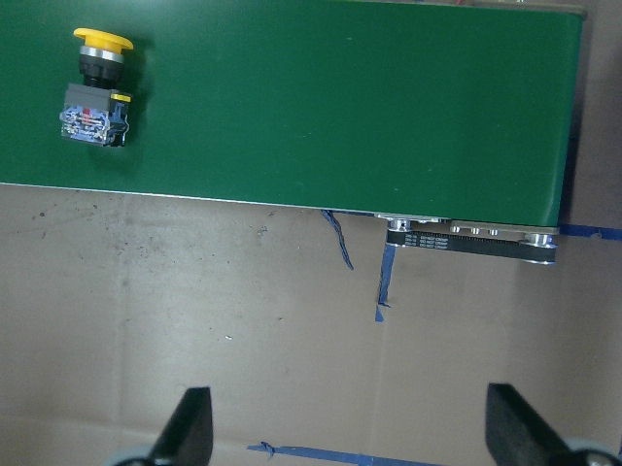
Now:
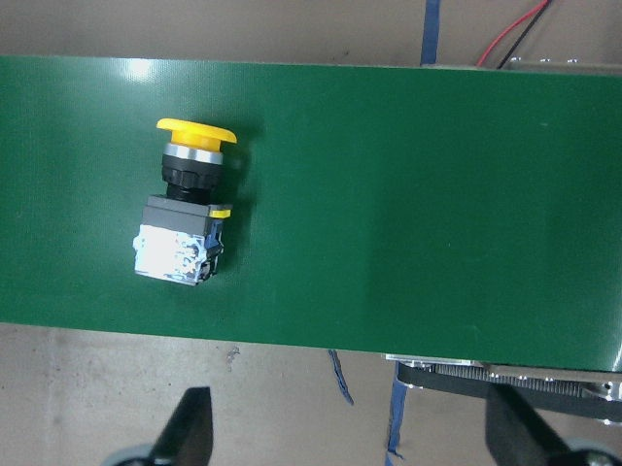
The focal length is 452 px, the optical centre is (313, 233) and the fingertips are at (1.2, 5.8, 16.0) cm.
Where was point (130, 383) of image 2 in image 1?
[182, 254]
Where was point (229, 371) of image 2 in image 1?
[259, 244]
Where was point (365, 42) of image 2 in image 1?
out of view
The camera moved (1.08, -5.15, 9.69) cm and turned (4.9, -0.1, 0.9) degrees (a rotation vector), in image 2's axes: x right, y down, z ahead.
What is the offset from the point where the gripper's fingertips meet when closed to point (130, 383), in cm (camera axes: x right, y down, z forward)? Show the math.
Same point in image 1: (182, 254)
Lens distortion: small
Without the rotation = (182, 254) rotated by (-4.9, 0.1, -0.9) degrees = (182, 295)
Shift in y = 295 − 383 = -88 px
Pixels from centre = 295 − 233 = 62 px
Depth = (focal length × move down − pixels from centre × move ahead) / shift = (452 × (-5.15) − 62 × 9.69) / (-88) = (-2327.8 − 600.78) / (-88) = -2928.58 / (-88) = 33.3 cm
Right of the camera = (x − centre x) × depth / focal length = (130 − 313) × 33.3 / 452 = -13.5 cm
Down from the camera = (y − centre y) × depth / focal length = (383 − 233) × 33.3 / 452 = 11.1 cm
Offset = (right, down, depth) − fingertips = (-13.5, 11.1, 33.3) − (1.2, 5.8, 16.0) = (-14.7, 5.3, 17.3) cm
Would closing now pinch that exact spot? no
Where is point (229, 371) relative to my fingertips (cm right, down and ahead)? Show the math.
Same point in image 1: (259, 244)
Lens distortion: small
Without the rotation = (259, 244) rotated by (-4.9, 0.1, -0.9) degrees = (260, 284)
Shift in y = 284 − 371 = -87 px
Pixels from centre = 284 − 233 = 51 px
Depth = (focal length × move down − pixels from centre × move ahead) / shift = (452 × (-5.15) − 51 × 9.69) / (-87) = (-2327.8 − 494.19) / (-87) = -2821.99 / (-87) = 32.4 cm
Right of the camera = (x − centre x) × depth / focal length = (229 − 313) × 32.4 / 452 = -6.0 cm
Down from the camera = (y − centre y) × depth / focal length = (371 − 233) × 32.4 / 452 = 9.9 cm
Offset = (right, down, depth) − fingertips = (-6.0, 9.9, 32.4) − (1.2, 5.8, 16.0) = (-7.2, 4.1, 16.4) cm
Would closing now pinch that exact spot? no
